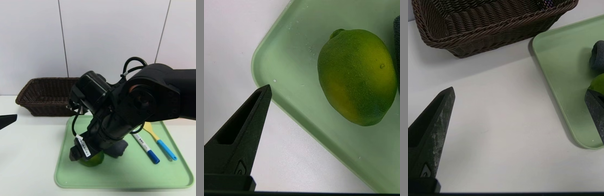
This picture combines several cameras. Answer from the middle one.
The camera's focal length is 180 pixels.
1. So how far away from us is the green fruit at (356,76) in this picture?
12.1 cm
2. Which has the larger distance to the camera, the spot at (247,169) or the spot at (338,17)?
the spot at (338,17)
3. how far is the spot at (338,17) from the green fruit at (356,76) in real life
8.4 cm
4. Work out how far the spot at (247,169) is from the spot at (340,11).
16.0 cm
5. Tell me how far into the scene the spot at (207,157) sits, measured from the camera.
7.2 cm
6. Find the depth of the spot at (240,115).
9.5 cm
